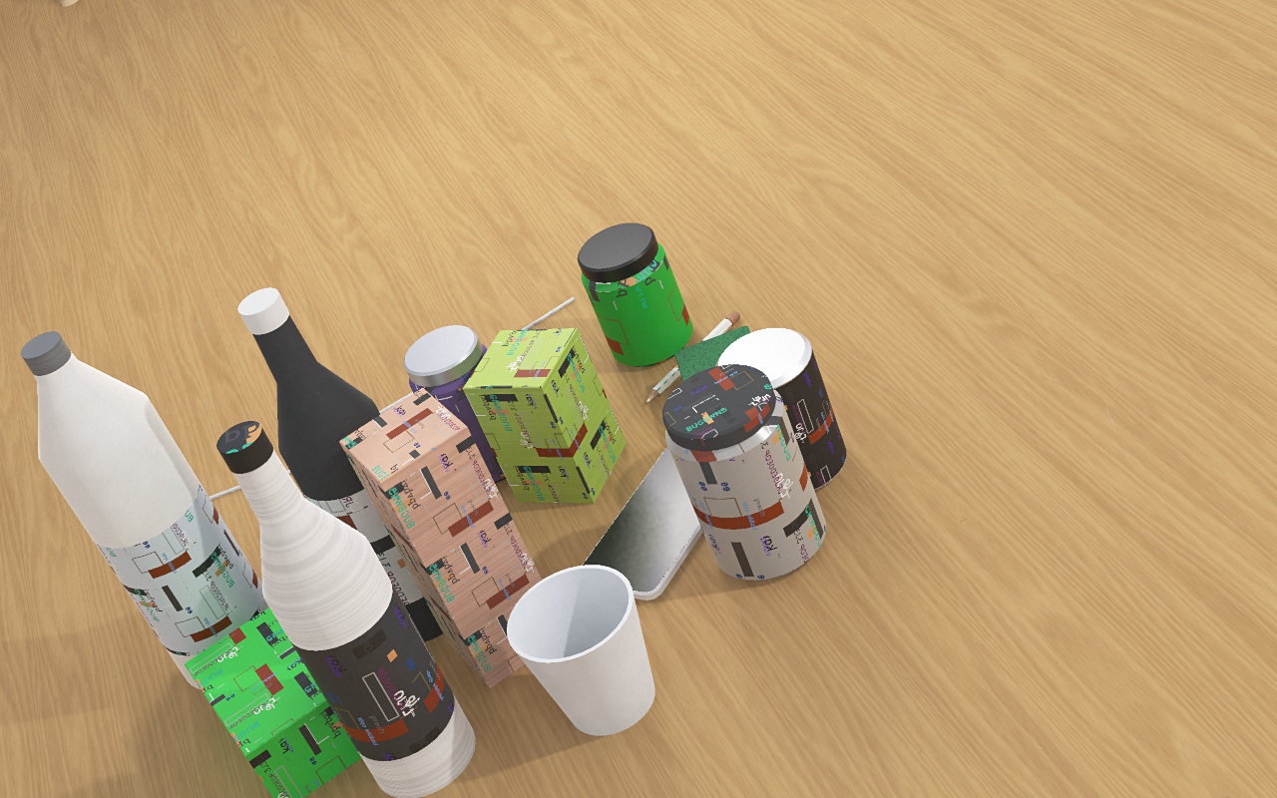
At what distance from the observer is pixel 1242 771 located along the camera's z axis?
1095 millimetres

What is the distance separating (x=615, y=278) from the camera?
1551mm

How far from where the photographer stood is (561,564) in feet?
4.729

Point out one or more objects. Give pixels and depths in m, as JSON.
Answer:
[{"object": "bottle", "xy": [140, 503], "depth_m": 1.349}]

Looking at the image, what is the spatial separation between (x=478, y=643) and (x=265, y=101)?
1174 millimetres

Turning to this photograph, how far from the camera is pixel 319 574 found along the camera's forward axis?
118.5cm

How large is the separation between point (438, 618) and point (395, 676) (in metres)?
0.145

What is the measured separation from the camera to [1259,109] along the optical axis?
161.3 cm

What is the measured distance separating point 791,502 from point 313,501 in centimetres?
34.2

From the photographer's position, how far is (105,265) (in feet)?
6.900

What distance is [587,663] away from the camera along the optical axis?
4.026ft

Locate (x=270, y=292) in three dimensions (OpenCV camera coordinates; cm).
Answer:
(-25.1, -7.3, 128.4)

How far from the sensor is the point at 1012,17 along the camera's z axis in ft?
6.159

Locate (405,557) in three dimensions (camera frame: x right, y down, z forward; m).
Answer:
(-0.166, 0.113, 1.341)

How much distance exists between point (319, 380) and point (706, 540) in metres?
0.300

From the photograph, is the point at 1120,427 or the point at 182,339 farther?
the point at 182,339

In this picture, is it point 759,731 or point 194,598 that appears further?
point 194,598
